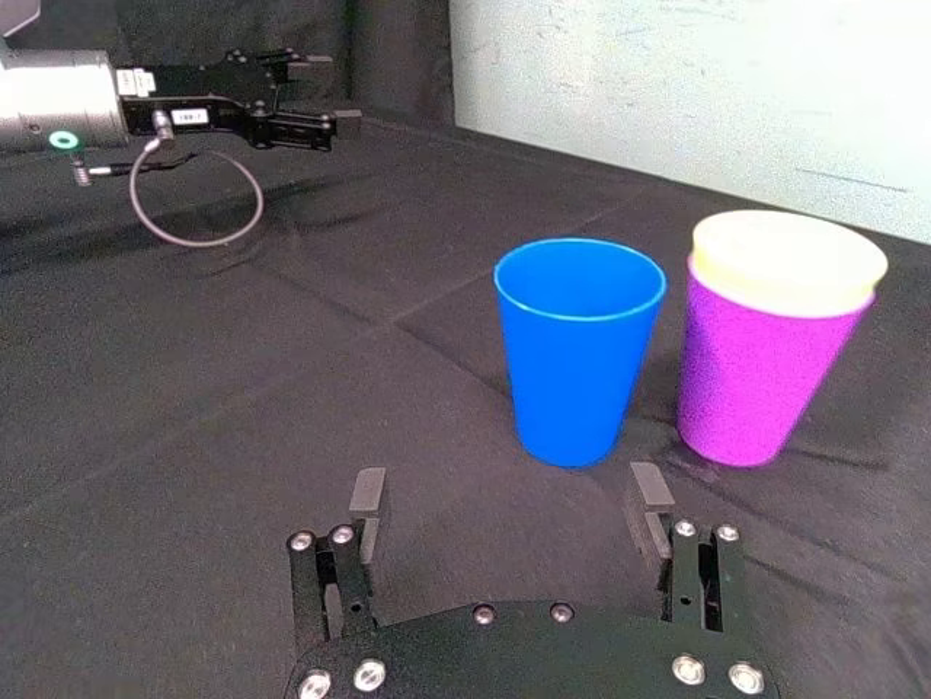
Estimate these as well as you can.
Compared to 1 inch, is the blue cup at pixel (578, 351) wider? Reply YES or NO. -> YES
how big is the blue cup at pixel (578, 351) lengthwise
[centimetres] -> Maybe 9.4 centimetres.
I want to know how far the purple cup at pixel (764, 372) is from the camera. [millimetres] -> The camera is 206 millimetres from the purple cup at pixel (764, 372).
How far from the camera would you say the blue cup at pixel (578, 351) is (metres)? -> Looks like 0.200 metres.
